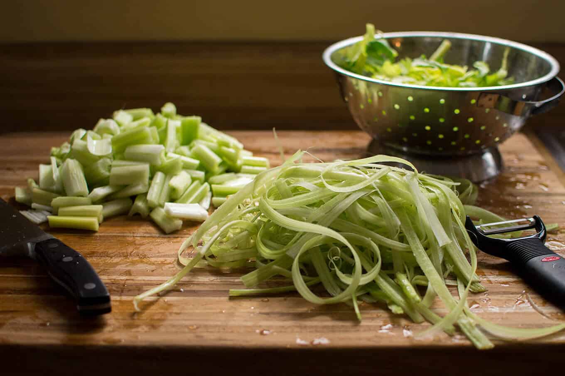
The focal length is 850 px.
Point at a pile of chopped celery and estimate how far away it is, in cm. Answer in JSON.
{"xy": [139, 171], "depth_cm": 82.2}
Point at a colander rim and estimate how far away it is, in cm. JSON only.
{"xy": [453, 36], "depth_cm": 97.5}
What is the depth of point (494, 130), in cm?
85.8
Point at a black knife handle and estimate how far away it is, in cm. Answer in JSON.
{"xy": [74, 276], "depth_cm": 66.6}
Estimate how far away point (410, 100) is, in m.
0.843
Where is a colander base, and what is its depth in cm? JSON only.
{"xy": [449, 164], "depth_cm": 88.2}
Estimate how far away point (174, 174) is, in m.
0.846
